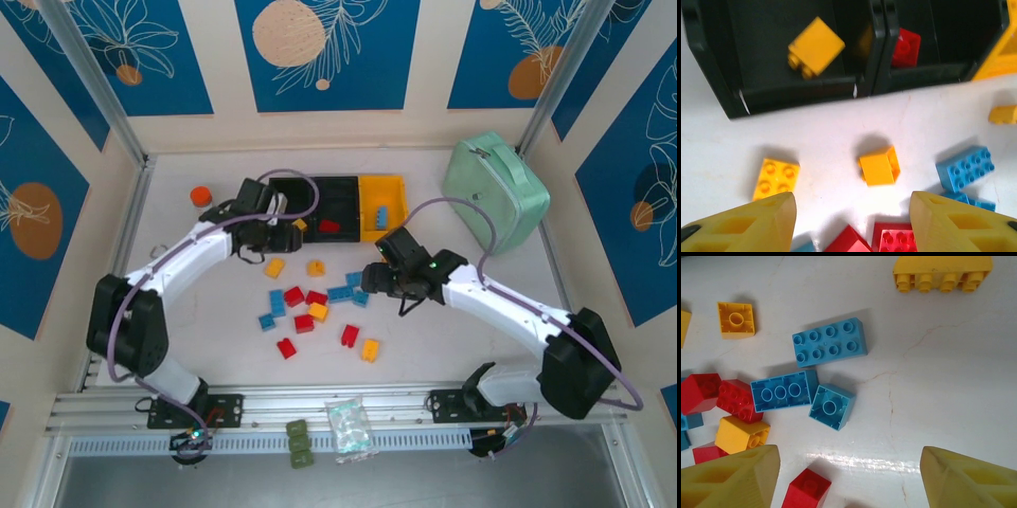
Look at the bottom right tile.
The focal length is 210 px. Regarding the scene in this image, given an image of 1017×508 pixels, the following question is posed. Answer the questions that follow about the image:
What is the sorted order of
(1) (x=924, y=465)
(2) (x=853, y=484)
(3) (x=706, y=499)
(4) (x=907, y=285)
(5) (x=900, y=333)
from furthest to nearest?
(2) (x=853, y=484), (5) (x=900, y=333), (4) (x=907, y=285), (1) (x=924, y=465), (3) (x=706, y=499)

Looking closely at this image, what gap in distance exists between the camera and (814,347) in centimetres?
18.5

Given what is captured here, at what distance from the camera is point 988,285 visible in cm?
15.8

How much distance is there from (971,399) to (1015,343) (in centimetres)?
5.2

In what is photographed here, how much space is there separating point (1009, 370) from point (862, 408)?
0.399 feet

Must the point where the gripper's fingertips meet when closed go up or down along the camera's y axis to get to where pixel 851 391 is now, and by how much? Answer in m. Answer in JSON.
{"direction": "up", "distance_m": 0.025}

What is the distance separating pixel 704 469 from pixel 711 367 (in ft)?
0.727

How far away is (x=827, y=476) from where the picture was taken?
21.1 cm

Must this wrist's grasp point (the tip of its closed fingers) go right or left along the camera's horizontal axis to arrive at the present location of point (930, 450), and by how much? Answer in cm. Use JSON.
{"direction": "right", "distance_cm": 3.3}

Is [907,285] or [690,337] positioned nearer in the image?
[907,285]

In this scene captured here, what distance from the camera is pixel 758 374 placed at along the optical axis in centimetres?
22.9

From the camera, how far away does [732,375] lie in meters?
0.241

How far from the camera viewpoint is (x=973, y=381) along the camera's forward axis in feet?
0.540

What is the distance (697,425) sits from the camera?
255 mm

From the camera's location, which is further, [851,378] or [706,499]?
[851,378]

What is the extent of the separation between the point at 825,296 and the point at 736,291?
0.112 m

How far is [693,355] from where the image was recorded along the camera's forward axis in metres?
0.258

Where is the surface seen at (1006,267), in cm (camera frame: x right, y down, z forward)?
(11.9, -8.6, 15.4)

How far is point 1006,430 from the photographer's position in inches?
6.29

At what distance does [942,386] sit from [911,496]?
0.103 meters

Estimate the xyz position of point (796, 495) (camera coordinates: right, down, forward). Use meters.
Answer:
(-0.047, 0.104, 0.187)

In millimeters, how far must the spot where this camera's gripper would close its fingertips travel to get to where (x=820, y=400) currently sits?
99

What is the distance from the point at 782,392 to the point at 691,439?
17.1cm

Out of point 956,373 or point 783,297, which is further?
point 783,297

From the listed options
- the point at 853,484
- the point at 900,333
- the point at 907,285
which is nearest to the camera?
the point at 907,285

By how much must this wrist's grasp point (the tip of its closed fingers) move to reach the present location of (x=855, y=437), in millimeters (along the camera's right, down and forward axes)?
(5, 20, 105)

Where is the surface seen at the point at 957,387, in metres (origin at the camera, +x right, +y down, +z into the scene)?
(0.090, 0.004, 0.169)
